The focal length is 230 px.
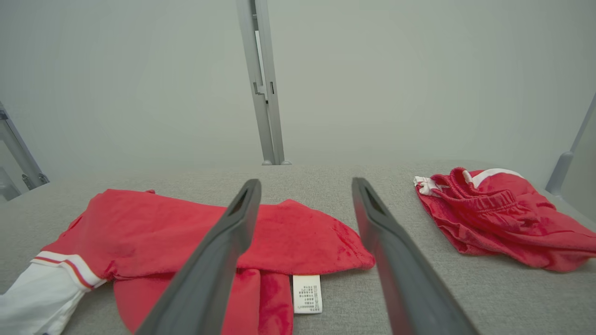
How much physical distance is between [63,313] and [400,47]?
797 mm

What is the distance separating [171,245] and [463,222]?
0.324m

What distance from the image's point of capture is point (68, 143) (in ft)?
2.820

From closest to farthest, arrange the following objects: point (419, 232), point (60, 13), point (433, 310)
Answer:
point (433, 310) < point (419, 232) < point (60, 13)

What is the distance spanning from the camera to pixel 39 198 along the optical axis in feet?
1.454

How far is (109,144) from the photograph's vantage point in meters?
0.846

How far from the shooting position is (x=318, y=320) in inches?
7.80

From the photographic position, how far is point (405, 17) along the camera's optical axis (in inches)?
23.04

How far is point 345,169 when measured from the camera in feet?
1.455

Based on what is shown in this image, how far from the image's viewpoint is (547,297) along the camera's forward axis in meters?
0.196

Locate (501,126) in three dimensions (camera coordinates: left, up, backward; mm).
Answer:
(-626, 120, -684)

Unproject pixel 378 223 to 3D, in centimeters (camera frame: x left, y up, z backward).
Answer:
(-2.8, -2.0, -8.0)

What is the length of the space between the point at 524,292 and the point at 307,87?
2.052 ft

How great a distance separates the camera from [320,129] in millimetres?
740

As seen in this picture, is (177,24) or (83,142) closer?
(177,24)

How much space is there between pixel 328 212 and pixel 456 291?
0.531ft

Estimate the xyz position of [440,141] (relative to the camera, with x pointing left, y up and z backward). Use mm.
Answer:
(-455, 78, -722)

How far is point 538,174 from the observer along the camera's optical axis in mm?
739

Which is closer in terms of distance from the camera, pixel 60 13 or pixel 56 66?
pixel 60 13

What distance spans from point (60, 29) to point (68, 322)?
902mm

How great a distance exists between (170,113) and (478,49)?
36.96 inches

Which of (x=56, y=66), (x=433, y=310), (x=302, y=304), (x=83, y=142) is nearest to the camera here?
(x=433, y=310)
